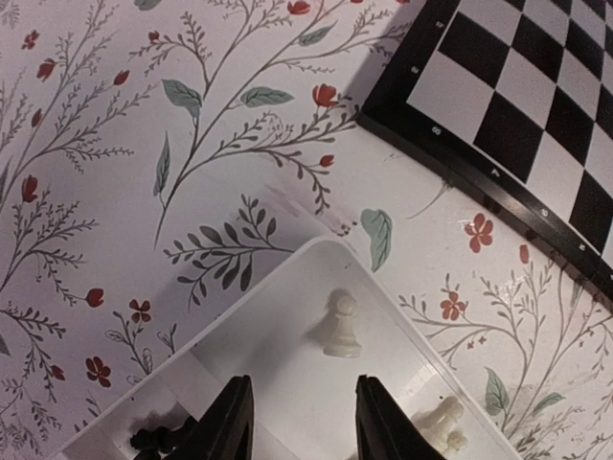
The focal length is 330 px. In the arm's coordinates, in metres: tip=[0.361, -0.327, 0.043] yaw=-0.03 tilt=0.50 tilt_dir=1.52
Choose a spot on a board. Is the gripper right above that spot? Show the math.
Board: pixel (494, 91)
Going straight down, the gripper lands at: (304, 353)
Gap right in the picture ≈ 0.087 m
Gap up in the picture ≈ 0.113 m
Picture right, in the arm's axes = (cos(yaw), sin(yaw)) = (cos(-0.03), sin(-0.03)) = (1.000, -0.030)
Picture up, in the arm's axes = (-sin(yaw), cos(yaw)) = (0.030, 1.000)
Move = gap right * picture right + gap up * picture up = 0.087 * (1.000, -0.030) + 0.113 * (0.030, 1.000) = (0.090, 0.110) m
Goal = tip + move = (0.361, -0.327) + (0.090, 0.110) = (0.451, -0.217) m
Length of the move = sqrt(0.090^2 + 0.110^2) = 0.142 m
Lined up (within 0.02 m)? 0.142 >= 0.02, so no
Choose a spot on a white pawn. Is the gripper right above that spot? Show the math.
White pawn: pixel (343, 345)
Going straight down, the gripper lands at: (304, 353)
Gap right in the picture ≈ 0.017 m
Gap up in the picture ≈ 0.004 m
Picture right, in the arm's axes = (cos(yaw), sin(yaw)) = (cos(-0.03), sin(-0.03)) = (1.000, -0.030)
Picture up, in the arm's axes = (-sin(yaw), cos(yaw)) = (0.030, 1.000)
Move = gap right * picture right + gap up * picture up = 0.017 * (1.000, -0.030) + 0.004 * (0.030, 1.000) = (0.017, 0.003) m
Goal = tip + move = (0.361, -0.327) + (0.017, 0.003) = (0.378, -0.324) m
Length of the move = sqrt(0.017^2 + 0.003^2) = 0.017 m
Lined up (within 0.02 m)? 0.017 < 0.02, so yes
